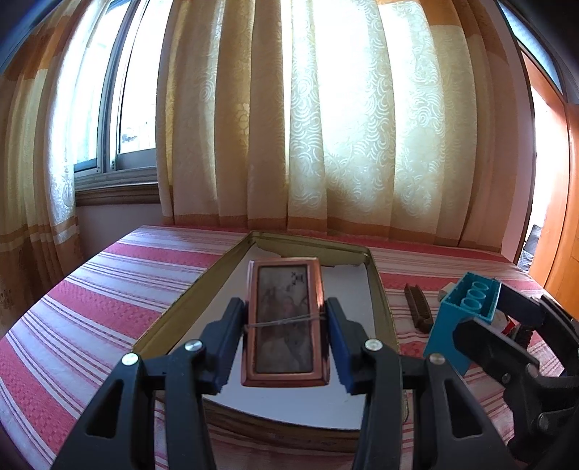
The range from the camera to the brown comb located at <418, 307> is 0.25 m.
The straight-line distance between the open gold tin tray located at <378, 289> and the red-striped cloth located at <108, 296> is 0.36 m.
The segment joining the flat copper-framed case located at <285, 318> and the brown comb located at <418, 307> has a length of 0.23 m.
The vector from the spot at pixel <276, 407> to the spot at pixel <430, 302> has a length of 0.27 m.
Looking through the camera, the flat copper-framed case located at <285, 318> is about 0.11 m away.
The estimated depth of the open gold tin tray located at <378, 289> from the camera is 0.24 m.
